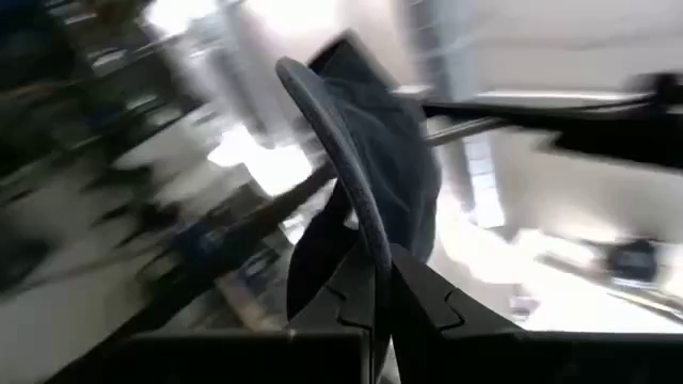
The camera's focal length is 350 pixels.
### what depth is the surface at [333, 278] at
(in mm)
79 millimetres.

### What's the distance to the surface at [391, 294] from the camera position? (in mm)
89 millimetres.

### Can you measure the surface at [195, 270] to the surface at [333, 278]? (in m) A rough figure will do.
0.56 metres.

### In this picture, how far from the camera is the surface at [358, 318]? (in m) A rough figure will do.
0.06 metres.

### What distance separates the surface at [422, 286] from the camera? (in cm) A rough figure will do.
8 centimetres.

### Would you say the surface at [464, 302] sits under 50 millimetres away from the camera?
No.

